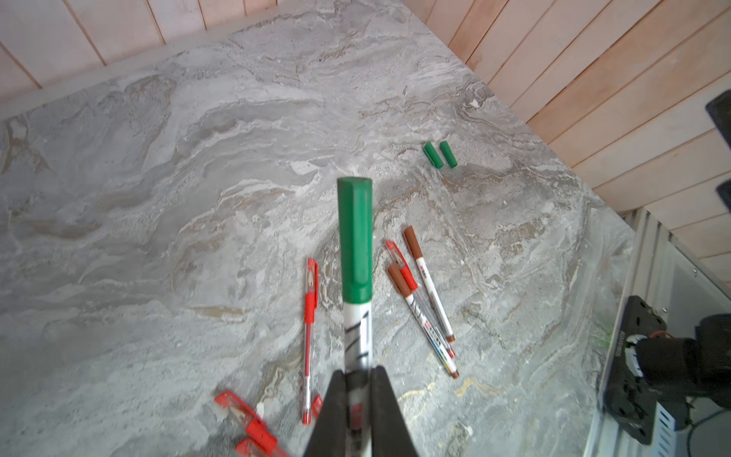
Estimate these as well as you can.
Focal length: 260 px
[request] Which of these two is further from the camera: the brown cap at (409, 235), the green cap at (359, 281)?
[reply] the brown cap
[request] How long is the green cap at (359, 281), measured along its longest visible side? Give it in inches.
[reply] 1.3 inches
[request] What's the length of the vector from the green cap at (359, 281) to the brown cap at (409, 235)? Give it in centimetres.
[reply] 26.7 centimetres
